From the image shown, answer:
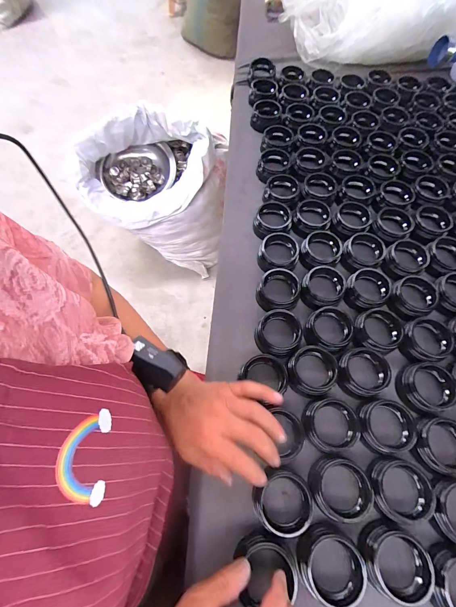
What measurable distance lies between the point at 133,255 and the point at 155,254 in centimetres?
10.3

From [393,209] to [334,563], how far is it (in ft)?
1.735

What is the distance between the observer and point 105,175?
120.3cm

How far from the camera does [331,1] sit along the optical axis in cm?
72.3

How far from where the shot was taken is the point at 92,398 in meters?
0.231

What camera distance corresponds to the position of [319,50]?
712mm

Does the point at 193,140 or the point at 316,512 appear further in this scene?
the point at 193,140

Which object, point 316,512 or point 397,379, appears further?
point 397,379

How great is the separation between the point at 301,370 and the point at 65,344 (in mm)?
306

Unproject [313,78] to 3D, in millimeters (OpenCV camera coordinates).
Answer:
(212, -559, 722)

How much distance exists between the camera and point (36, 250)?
277 millimetres

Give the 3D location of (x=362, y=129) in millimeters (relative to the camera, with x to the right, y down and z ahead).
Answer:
(290, -375, 627)

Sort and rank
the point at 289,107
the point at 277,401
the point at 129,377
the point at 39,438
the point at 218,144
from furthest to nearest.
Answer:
the point at 218,144 > the point at 289,107 > the point at 277,401 > the point at 129,377 > the point at 39,438

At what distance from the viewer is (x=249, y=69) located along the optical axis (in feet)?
2.516

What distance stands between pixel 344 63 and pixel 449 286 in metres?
0.664

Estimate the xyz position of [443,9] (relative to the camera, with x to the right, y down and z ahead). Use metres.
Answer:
(0.494, -0.677, 0.668)

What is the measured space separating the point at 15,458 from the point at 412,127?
85.1 centimetres

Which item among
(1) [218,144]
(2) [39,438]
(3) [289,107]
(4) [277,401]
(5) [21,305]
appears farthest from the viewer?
(1) [218,144]

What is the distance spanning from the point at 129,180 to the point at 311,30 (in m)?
0.816

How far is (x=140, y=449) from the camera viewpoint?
0.859 feet

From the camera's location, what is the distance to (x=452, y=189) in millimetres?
550

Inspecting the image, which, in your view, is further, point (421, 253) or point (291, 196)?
point (291, 196)

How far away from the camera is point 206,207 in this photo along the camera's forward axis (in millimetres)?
1184
